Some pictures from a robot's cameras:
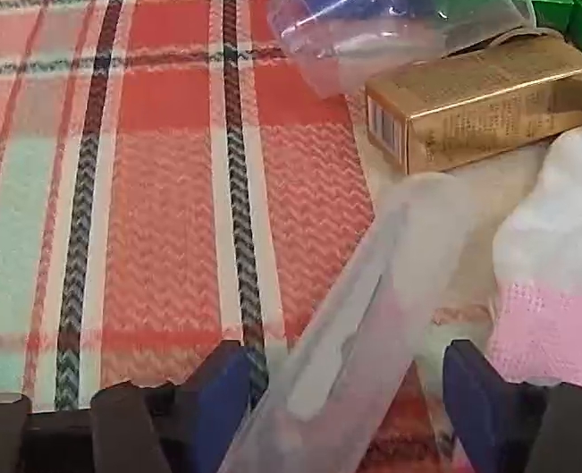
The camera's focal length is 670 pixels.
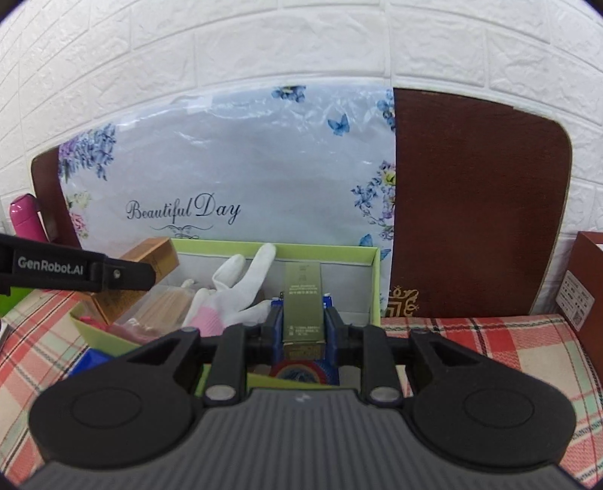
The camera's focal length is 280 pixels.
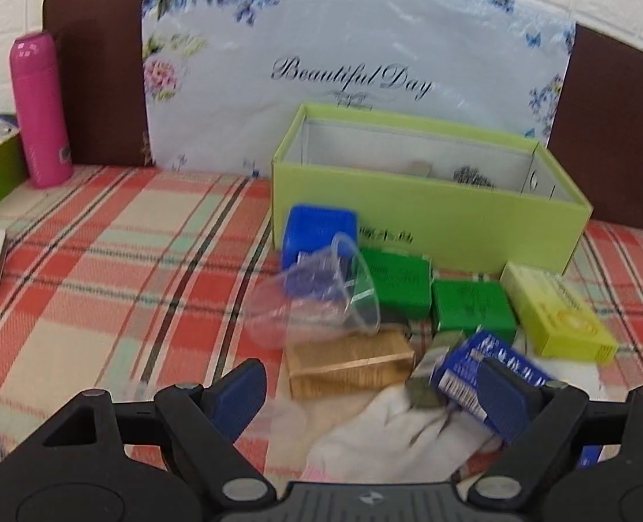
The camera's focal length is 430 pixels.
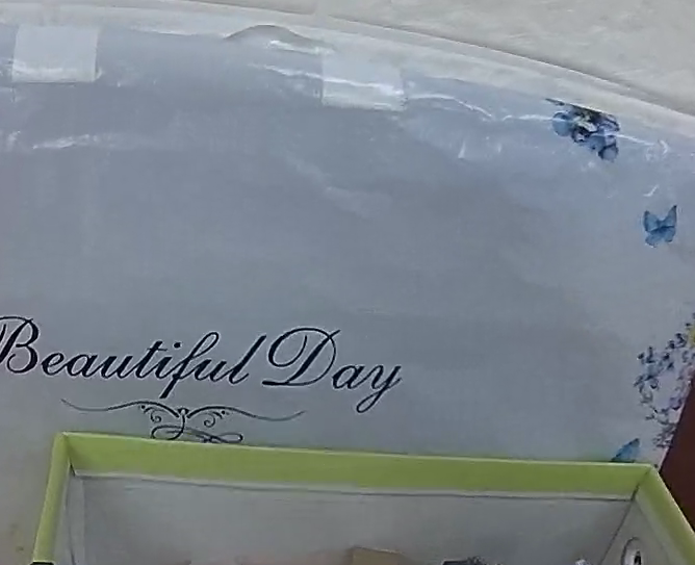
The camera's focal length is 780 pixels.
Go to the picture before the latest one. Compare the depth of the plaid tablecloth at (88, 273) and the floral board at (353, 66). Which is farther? the floral board
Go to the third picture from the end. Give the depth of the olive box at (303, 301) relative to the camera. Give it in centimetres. 14.2 centimetres
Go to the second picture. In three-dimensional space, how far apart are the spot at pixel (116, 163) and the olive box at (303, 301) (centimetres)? 31.0 centimetres
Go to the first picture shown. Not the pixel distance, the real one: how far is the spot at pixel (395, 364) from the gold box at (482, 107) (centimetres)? 9.9 centimetres
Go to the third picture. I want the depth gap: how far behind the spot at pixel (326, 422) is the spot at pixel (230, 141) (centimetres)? 23.4 centimetres
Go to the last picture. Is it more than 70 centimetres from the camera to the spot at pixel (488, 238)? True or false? false
